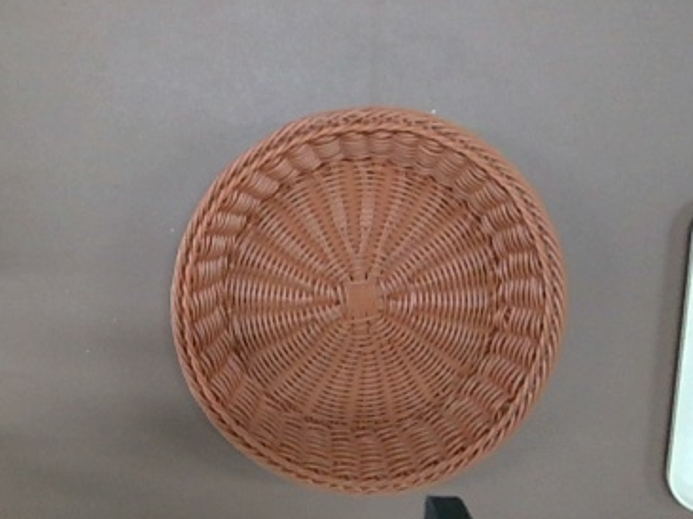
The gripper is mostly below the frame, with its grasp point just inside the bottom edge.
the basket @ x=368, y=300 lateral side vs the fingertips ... right
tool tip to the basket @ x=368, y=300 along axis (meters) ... 0.423
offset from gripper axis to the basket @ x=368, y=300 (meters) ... 0.094 right and 0.041 down
